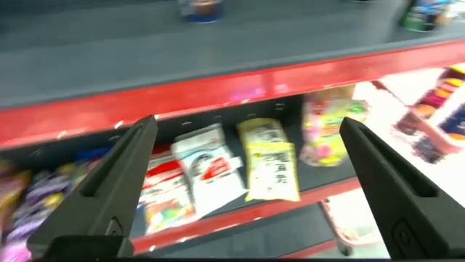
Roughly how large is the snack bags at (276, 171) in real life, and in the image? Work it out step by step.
Physical size ≈ 13.3 cm
Endpoints: (247, 171), (295, 171)
Size in pixels = 295 − 247 = 48 px
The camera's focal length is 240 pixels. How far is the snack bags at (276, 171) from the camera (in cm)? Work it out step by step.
Depth = focal length × physical size ÷ size in pixels = 240 × 13.3 ÷ 48 = 66.5 cm
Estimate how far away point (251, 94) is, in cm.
31.8
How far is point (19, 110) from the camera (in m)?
0.26
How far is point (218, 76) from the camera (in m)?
0.30
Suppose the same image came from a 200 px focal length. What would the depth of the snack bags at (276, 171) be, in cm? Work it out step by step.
Depth = focal length × physical size ÷ size in pixels = 200 × 13.3 ÷ 48 = 55.4 cm
